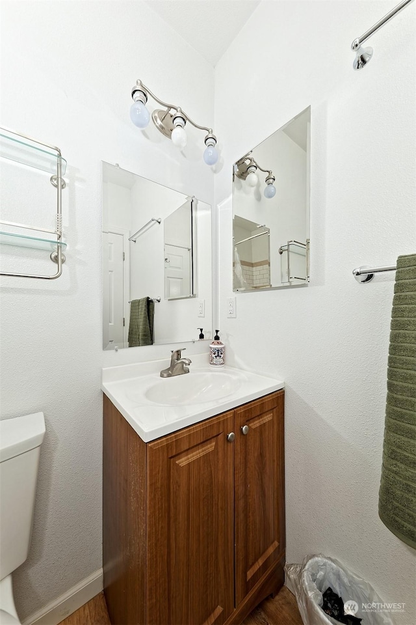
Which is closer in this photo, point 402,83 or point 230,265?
point 402,83

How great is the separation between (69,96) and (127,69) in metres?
0.37

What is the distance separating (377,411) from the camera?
0.82 m

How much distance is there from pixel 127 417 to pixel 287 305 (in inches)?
31.0

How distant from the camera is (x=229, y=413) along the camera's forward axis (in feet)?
2.79

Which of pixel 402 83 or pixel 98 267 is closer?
pixel 402 83

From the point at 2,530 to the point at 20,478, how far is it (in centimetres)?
15

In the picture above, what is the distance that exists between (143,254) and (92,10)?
3.43 ft

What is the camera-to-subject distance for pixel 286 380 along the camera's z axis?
1.10 m

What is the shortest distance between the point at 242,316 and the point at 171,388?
526 mm

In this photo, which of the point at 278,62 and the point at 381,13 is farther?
the point at 278,62

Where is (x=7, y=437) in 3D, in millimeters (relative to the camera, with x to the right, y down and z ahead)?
(-643, 399, 783)

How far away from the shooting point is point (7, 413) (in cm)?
88

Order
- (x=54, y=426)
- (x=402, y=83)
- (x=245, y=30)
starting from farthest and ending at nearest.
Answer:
(x=245, y=30) → (x=54, y=426) → (x=402, y=83)

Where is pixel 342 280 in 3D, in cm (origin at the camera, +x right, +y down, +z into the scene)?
(50, -12, 91)

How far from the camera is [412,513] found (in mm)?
616

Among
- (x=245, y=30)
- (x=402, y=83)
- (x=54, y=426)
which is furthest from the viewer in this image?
(x=245, y=30)

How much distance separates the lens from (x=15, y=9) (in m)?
0.89

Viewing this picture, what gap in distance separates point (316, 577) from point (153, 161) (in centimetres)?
192

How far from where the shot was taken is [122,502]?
83 centimetres

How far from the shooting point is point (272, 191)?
1187mm

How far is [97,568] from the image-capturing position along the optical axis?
1.07 m

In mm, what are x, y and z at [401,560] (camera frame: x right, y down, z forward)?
(610, 781, 771)
